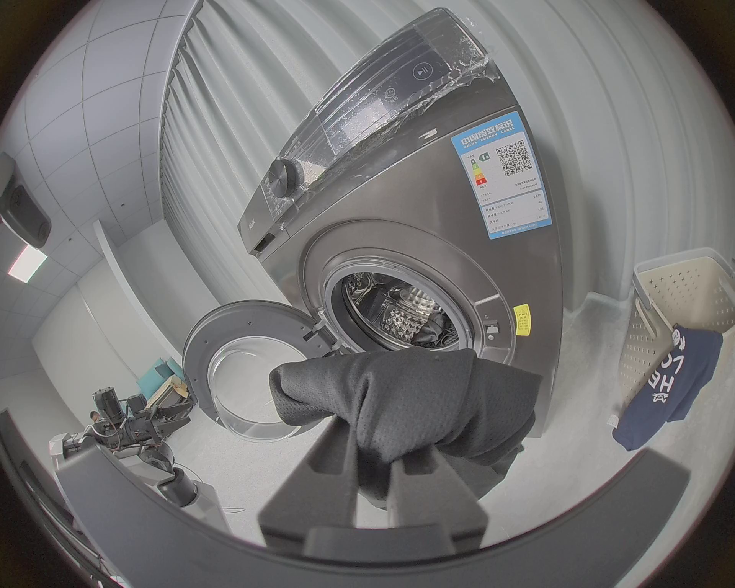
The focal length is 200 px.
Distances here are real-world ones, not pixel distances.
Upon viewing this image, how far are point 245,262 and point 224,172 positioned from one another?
2.826 ft

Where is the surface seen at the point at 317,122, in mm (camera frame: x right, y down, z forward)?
(-62, -212, 195)

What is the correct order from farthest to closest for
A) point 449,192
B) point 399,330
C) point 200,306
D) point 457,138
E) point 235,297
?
point 200,306 → point 235,297 → point 399,330 → point 449,192 → point 457,138

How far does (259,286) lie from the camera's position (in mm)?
1888

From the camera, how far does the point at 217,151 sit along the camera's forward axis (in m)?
0.988

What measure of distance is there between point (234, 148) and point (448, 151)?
1.393 metres

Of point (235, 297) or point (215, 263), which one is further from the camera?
point (235, 297)

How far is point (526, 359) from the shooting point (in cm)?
25.0

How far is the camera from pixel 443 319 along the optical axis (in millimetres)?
550

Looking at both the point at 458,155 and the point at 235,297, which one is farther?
the point at 235,297

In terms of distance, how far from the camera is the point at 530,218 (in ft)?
0.500

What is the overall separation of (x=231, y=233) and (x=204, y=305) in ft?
8.341

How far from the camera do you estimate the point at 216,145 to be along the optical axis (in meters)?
0.954

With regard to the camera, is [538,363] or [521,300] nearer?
[521,300]

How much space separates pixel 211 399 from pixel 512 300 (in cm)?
71.0

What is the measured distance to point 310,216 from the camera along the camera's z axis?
297 mm

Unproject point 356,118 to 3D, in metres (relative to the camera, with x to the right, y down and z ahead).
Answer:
(-0.012, -0.187, 0.168)

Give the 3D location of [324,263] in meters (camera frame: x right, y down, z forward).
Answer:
(-0.084, -0.057, 0.376)

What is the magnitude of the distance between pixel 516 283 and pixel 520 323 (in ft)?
0.208

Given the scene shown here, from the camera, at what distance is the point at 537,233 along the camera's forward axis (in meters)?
0.156

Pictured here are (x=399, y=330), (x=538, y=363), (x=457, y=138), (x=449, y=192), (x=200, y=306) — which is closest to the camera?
(x=457, y=138)

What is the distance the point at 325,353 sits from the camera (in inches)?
19.89

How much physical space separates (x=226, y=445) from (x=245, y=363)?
1192mm
